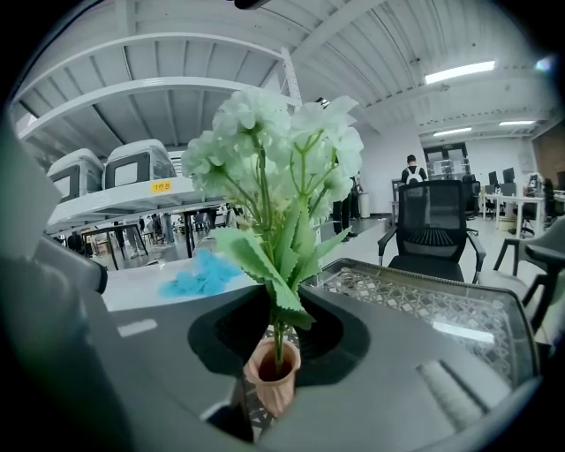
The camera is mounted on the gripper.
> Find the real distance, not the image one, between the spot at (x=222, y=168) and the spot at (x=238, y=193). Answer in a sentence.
Measured in 3D, the distance from the spot at (x=222, y=168) to the spot at (x=238, y=193) is 23 mm.
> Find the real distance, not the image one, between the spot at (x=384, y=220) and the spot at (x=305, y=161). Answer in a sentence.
Measured in 3D, the distance from the spot at (x=384, y=220) to the spot at (x=305, y=161) is 3653 mm.
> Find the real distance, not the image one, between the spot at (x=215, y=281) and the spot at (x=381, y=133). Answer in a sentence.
Measured in 3D, the distance from the spot at (x=215, y=281) to the spot at (x=381, y=133) is 4616 mm.
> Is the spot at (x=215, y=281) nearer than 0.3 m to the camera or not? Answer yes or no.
no
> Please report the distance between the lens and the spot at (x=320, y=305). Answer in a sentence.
In camera coordinates, the spot at (x=320, y=305) has a depth of 67 mm.
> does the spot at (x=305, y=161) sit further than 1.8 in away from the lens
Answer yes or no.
yes
